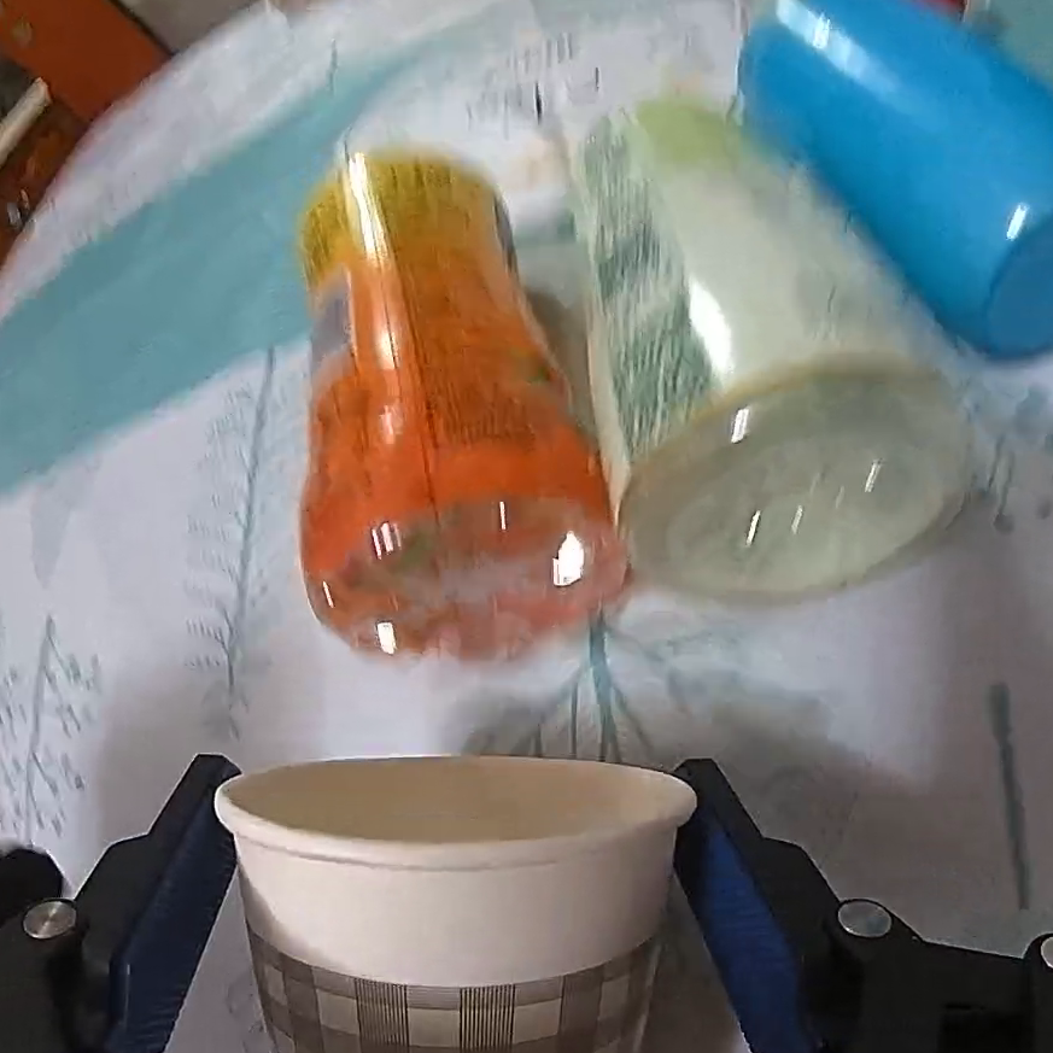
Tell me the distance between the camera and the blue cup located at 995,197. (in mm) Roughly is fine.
122
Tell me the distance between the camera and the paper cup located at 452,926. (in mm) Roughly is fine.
84
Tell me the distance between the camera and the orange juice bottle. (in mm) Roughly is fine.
151
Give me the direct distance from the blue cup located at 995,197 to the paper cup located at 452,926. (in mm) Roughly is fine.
191
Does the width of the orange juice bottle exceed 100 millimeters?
no
